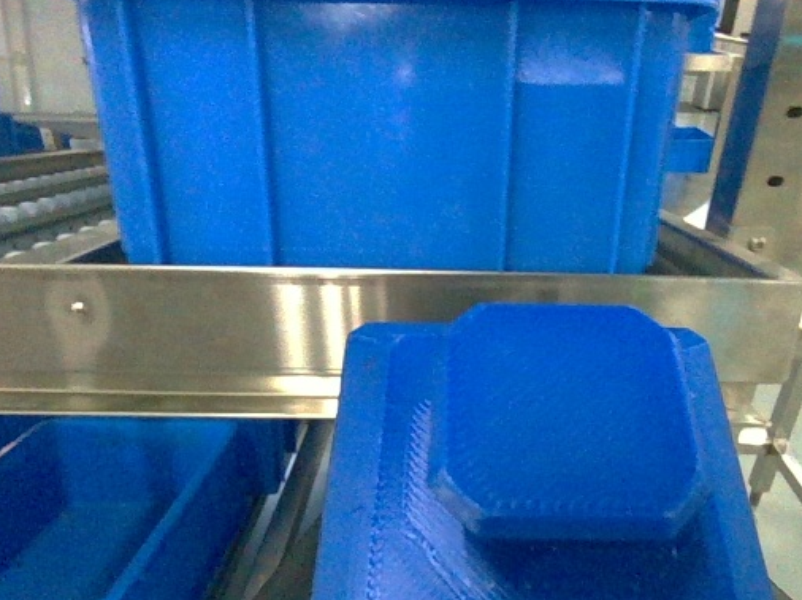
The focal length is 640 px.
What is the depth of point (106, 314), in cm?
37.3
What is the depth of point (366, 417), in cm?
6.7
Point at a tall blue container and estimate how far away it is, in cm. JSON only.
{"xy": [397, 119], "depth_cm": 34.2}
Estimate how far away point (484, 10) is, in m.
0.321
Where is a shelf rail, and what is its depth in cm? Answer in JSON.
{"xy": [175, 333], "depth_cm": 37.8}
